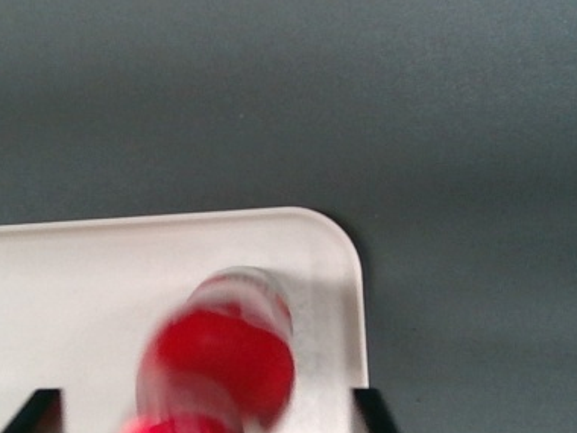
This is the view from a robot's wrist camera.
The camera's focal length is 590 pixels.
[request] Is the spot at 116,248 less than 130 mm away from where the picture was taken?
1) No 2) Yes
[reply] 1
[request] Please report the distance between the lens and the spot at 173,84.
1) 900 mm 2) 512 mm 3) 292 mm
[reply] 3
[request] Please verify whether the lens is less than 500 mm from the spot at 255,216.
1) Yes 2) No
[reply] 1
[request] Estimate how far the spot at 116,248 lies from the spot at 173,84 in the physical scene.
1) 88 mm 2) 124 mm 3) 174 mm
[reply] 1
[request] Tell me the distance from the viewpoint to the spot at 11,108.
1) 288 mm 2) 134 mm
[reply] 1
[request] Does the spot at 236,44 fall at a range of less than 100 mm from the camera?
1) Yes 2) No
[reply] 2
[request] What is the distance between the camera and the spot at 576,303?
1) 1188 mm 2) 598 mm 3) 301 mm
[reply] 3
